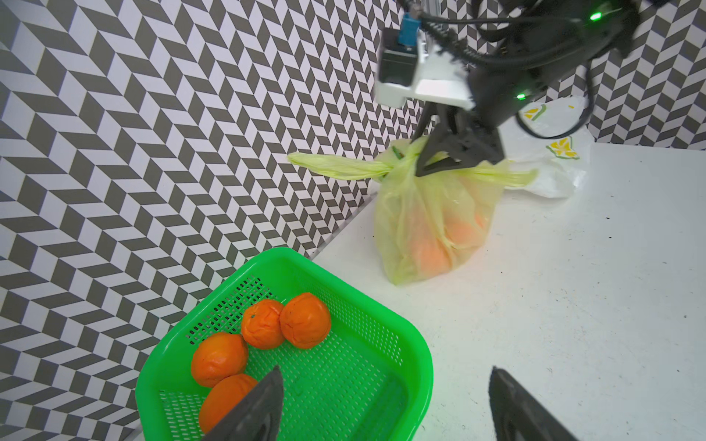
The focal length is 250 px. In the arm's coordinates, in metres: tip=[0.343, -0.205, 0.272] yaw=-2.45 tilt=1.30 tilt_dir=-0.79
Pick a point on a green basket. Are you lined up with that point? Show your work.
Green basket: at (416, 351)
Going straight down, the gripper lands: below the picture
Gap right in the picture ≈ -0.002 m
Gap up in the picture ≈ 0.077 m
Picture right, in the arm's axes = (cos(yaw), sin(yaw)) = (cos(-2.45), sin(-2.45)) = (-0.770, -0.638)
Picture up, in the arm's axes = (-sin(yaw), cos(yaw)) = (0.638, -0.770)
Move = gap right × picture right + gap up × picture up = -0.002 × (-0.770, -0.638) + 0.077 × (0.638, -0.770) = (0.051, -0.058) m
Goal = tip + move = (0.343, -0.205) + (0.051, -0.058) = (0.394, -0.263) m
Distance to move = √(0.051² + (-0.058)²) = 0.077 m
Lined up (within 0.02 m)? 0.077 ≥ 0.02, so no
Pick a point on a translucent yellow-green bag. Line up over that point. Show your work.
Translucent yellow-green bag: at (427, 213)
Going straight down, the gripper lands: below the picture
Gap right in the picture ≈ 0.043 m
Gap up in the picture ≈ 0.237 m
Picture right, in the arm's axes = (cos(yaw), sin(yaw)) = (cos(-2.45), sin(-2.45)) = (-0.770, -0.638)
Picture up, in the arm's axes = (-sin(yaw), cos(yaw)) = (0.638, -0.770)
Move = gap right × picture right + gap up × picture up = 0.043 × (-0.770, -0.638) + 0.237 × (0.638, -0.770) = (0.118, -0.210) m
Goal = tip + move = (0.343, -0.205) + (0.118, -0.210) = (0.461, -0.415) m
Distance to move = √(0.118² + (-0.210)²) = 0.241 m
Lined up to begin with (within 0.02 m)? 0.241 ≥ 0.02, so no
